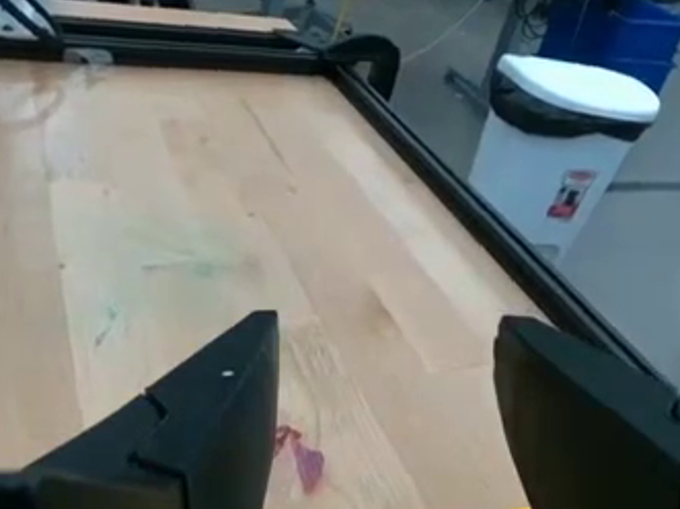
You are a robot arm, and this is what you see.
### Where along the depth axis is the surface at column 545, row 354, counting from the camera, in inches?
3.5 inches

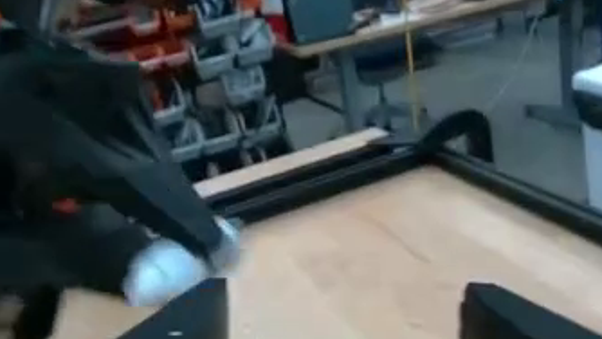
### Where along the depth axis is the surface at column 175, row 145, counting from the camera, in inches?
85.5 inches

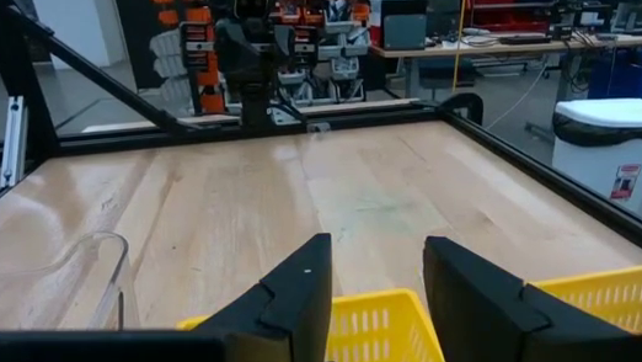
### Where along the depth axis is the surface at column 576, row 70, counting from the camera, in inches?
108.8 inches

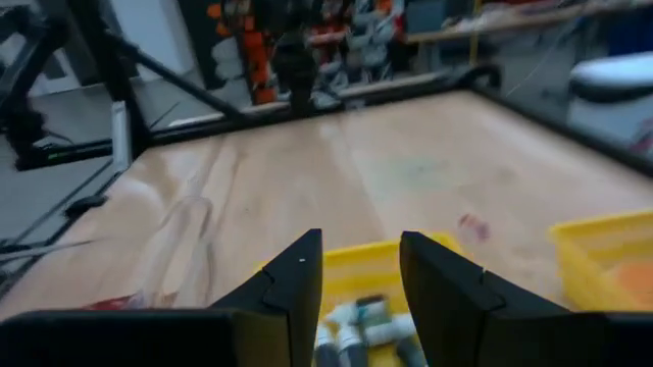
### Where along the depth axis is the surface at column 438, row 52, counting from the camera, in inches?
98.7 inches

